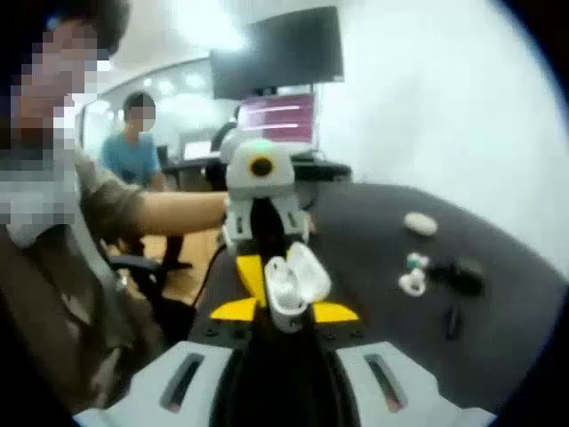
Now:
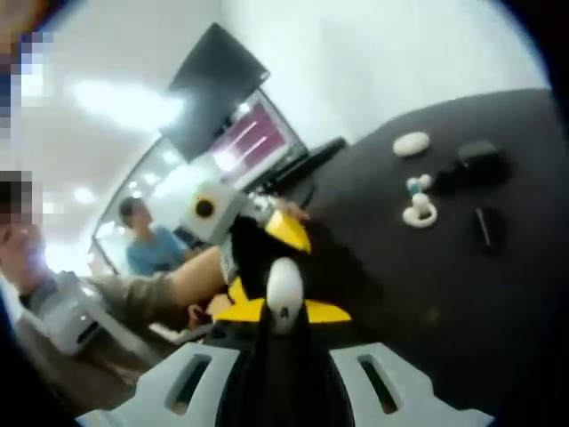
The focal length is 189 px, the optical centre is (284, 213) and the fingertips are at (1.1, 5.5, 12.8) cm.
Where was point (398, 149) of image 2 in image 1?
[409, 221]
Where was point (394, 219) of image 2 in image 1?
[388, 275]
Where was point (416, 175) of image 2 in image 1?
[418, 254]
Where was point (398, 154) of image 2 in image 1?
[408, 225]
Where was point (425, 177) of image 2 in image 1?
[424, 259]
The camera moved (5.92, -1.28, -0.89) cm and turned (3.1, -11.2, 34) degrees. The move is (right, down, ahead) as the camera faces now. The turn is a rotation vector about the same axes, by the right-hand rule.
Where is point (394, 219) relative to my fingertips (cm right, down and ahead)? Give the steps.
In image 1: (388, 275)
Lens distortion: too large to triangulate
Depth by eye ~ 14.8 cm
Right of the camera ~ 9.8 cm
Down from the camera ~ 0.5 cm
Offset = (right, down, depth) - fingertips = (9.8, 0.5, 14.8) - (1.1, 5.5, 12.8) = (8.7, -5.0, 2.0) cm
Between the fingers? no
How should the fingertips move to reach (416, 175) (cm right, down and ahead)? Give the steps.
In image 1: (418, 254)
Lens distortion: too large to triangulate
Depth by eye ~ 17.5 cm
Right of the camera ~ 15.2 cm
Down from the camera ~ -4.4 cm
Offset = (right, down, depth) - fingertips = (15.2, -4.4, 17.5) - (1.1, 5.5, 12.8) = (14.1, -9.9, 4.7) cm
Between the fingers? no
